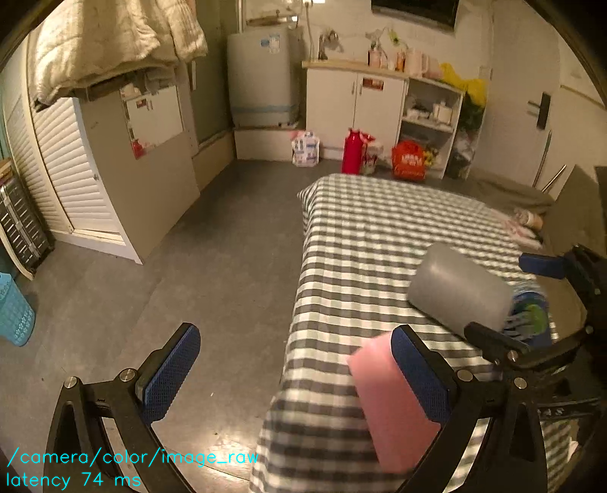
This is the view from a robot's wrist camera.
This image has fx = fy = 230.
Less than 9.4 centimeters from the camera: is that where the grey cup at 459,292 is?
Nope.
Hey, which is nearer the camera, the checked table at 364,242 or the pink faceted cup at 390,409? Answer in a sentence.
Weighing the checked table at 364,242 against the pink faceted cup at 390,409 for camera distance, the nearer is the pink faceted cup.
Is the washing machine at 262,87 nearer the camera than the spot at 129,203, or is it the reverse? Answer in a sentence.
Between the washing machine at 262,87 and the spot at 129,203, the one that comes first in depth is the spot at 129,203.
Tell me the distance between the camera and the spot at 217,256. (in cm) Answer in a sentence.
Measured from the camera, the spot at 217,256 is 99.2 centimeters away.
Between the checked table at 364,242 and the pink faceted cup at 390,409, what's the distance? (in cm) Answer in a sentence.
The real-world distance between the checked table at 364,242 and the pink faceted cup at 390,409 is approximately 21.2 centimeters.
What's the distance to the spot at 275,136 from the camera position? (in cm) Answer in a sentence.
Measured from the camera, the spot at 275,136 is 158.1 centimeters away.
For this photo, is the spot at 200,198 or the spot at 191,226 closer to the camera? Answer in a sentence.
From the camera's viewpoint, the closer of the spot at 200,198 and the spot at 191,226 is the spot at 191,226.
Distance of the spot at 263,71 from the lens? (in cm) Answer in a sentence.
The camera sees the spot at 263,71 at a depth of 122.3 centimeters.
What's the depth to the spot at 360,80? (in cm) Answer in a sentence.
The distance from the camera to the spot at 360,80 comes out to 123.6 centimeters.
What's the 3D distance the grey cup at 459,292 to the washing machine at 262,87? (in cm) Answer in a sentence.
As the crow flies, the grey cup at 459,292 to the washing machine at 262,87 is 174.0 centimeters.
